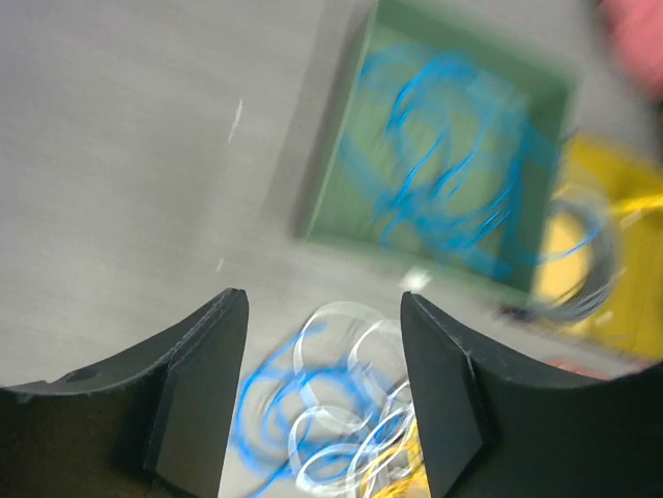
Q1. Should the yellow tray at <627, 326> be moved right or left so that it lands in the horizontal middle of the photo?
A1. left

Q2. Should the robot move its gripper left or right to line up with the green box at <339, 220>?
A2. right

